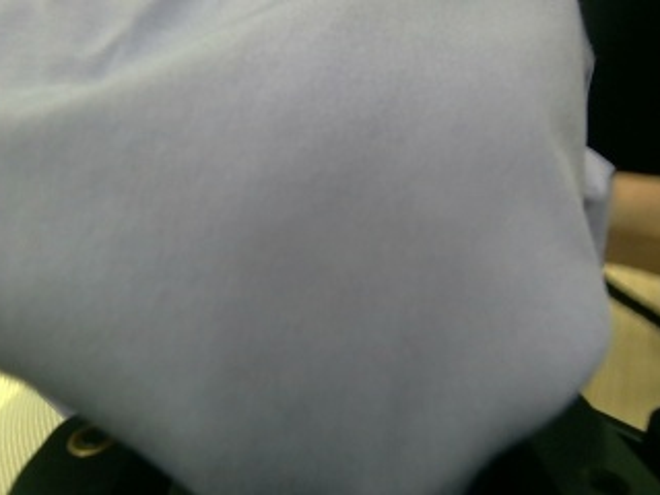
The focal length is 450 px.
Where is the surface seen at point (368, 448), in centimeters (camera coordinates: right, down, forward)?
(0.5, 2.6, 5.8)

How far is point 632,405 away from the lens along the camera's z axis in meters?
0.326

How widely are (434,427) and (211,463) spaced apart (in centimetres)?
2.9

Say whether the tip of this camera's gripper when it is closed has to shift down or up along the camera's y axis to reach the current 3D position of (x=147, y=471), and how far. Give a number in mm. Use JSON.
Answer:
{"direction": "down", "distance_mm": 24}

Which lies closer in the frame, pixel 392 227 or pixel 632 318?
pixel 392 227

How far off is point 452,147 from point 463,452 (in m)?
0.040

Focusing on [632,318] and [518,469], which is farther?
[632,318]

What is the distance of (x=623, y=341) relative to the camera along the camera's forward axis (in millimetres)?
374

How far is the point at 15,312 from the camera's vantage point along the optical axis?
55 millimetres

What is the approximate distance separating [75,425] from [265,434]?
3.3cm

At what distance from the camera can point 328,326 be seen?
55mm

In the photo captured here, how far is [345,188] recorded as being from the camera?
0.183ft

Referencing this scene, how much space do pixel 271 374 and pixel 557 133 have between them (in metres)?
0.050

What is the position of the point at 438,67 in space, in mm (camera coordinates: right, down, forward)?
(14, -24, 60)

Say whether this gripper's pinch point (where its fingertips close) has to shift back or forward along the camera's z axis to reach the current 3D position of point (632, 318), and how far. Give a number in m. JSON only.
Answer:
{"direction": "forward", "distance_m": 0.282}

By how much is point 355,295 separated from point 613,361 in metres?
0.381

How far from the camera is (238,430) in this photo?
2.19 inches

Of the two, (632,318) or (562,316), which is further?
(632,318)

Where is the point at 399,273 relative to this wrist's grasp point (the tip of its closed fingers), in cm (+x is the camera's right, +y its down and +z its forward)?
(0.4, -0.4, -5.7)

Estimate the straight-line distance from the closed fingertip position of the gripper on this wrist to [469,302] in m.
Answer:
0.057

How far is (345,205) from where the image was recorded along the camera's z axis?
0.183 feet

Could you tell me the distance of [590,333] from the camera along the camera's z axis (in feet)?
0.203

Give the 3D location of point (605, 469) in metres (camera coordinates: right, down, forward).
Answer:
(0.035, 0.028, 0.058)

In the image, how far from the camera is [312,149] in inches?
2.17
